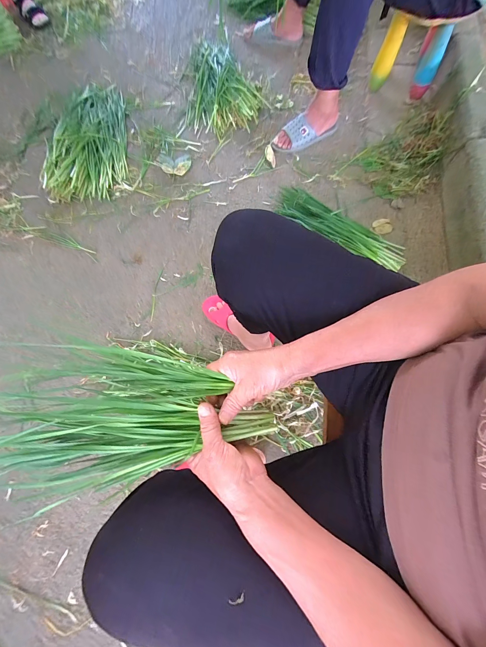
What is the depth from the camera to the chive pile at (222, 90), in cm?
96.3
